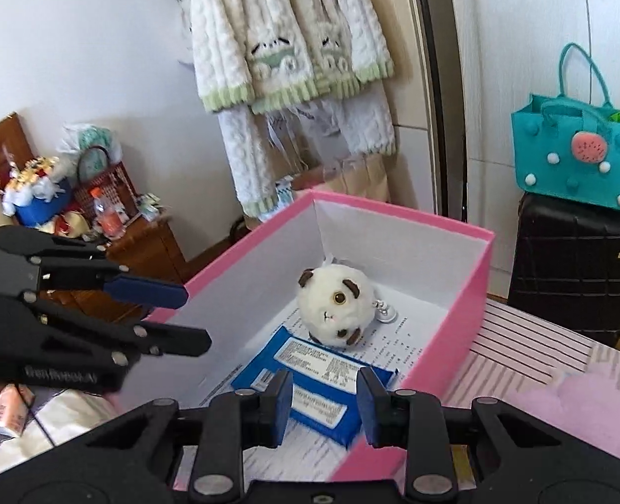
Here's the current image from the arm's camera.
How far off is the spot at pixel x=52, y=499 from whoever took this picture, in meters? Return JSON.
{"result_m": 0.039}
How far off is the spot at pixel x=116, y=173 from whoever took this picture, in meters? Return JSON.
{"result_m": 1.168}
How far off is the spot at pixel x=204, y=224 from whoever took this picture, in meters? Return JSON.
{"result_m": 1.606}
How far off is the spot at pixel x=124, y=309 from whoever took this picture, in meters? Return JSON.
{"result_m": 1.092}
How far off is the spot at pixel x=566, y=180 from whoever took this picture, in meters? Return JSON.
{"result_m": 0.659}
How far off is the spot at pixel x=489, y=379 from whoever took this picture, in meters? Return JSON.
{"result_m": 0.287}
